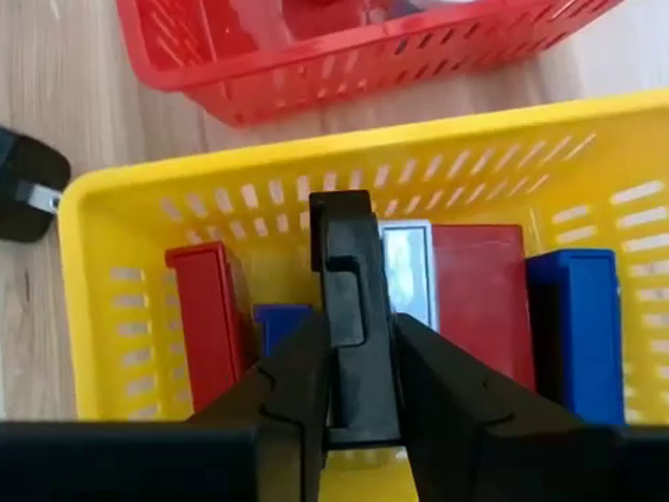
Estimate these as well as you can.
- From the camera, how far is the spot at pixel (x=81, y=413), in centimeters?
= 9.2
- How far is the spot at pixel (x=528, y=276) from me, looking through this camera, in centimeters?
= 14.3
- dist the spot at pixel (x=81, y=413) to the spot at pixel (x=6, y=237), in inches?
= 3.0
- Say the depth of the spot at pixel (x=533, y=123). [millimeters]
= 108
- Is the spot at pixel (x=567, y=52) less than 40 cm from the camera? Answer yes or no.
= Yes.
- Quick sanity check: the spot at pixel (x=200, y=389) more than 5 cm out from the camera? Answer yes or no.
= Yes.
